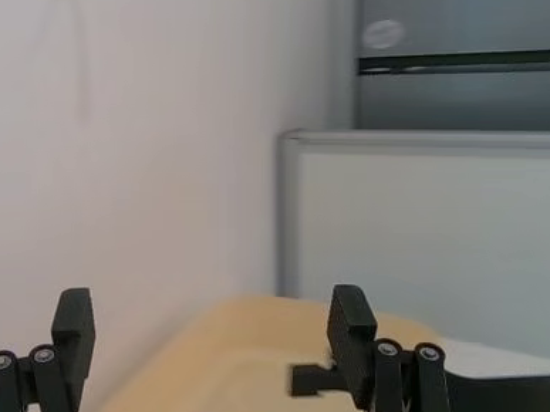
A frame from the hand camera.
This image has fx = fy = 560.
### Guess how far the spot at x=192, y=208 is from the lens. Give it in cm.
69.2 cm.

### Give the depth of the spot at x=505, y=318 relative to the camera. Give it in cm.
82.4 cm.

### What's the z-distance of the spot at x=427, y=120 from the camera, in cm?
103.8 cm.

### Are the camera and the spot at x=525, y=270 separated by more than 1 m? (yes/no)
No.

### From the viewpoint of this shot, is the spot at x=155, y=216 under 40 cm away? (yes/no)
No.

